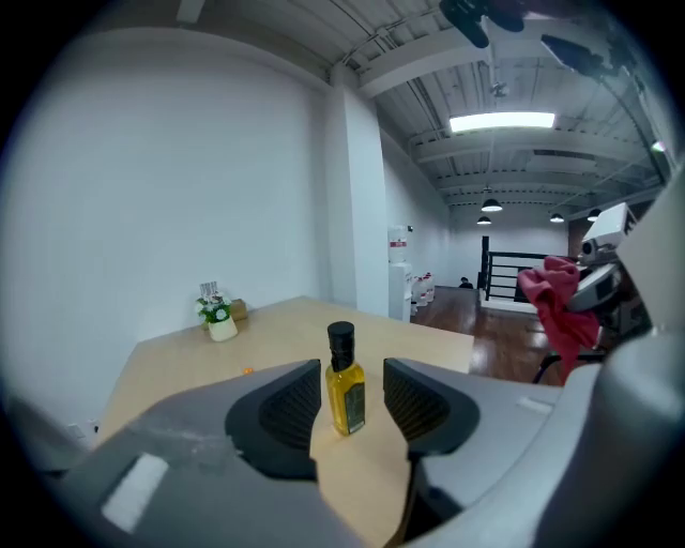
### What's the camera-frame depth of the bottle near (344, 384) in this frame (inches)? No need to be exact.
6

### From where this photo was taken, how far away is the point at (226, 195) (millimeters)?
688

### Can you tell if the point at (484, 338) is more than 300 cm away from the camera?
No.

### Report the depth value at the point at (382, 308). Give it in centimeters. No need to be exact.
149

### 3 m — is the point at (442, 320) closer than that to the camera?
Yes.

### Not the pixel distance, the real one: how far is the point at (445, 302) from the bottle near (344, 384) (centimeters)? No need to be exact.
327

